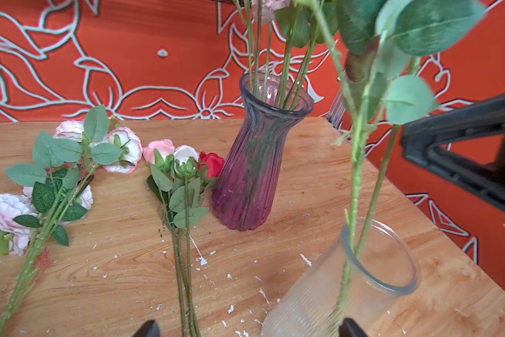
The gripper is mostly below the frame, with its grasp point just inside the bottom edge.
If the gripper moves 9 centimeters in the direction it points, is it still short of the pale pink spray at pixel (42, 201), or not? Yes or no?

Yes

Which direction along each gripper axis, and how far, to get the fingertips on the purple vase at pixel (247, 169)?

0.5 centimeters to the right, 6.3 centimeters down and 28.2 centimeters forward

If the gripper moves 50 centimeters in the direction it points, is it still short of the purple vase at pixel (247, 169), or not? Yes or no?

No

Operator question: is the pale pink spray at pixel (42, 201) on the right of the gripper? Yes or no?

No

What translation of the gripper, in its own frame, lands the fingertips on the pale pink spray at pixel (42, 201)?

25.8 centimeters to the left, 8.1 centimeters down and 22.9 centimeters forward

